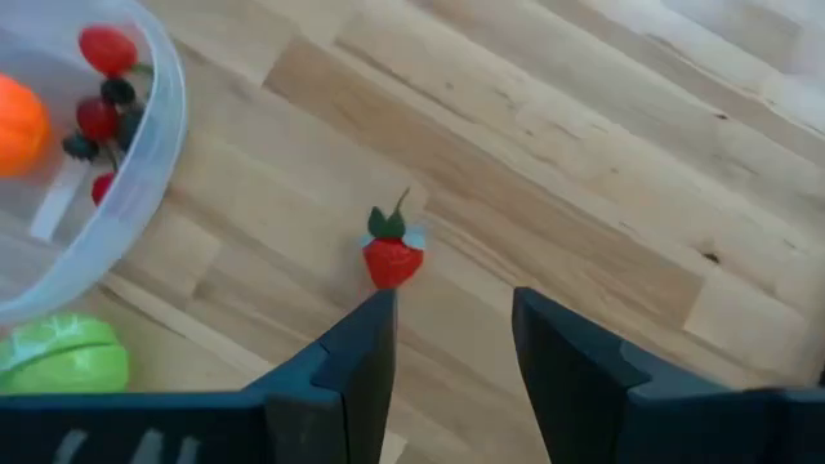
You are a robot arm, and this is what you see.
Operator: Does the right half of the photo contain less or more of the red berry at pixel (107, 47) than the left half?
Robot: less
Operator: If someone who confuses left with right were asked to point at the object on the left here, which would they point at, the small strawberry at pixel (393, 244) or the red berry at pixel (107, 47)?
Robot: the small strawberry
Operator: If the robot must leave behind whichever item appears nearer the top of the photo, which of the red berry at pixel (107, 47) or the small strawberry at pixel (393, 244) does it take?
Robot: the small strawberry
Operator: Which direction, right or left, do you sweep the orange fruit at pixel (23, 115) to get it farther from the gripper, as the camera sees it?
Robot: left
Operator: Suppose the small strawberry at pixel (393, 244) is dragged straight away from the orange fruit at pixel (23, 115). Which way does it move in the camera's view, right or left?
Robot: right
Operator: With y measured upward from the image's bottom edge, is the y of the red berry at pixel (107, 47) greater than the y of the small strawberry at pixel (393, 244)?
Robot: yes
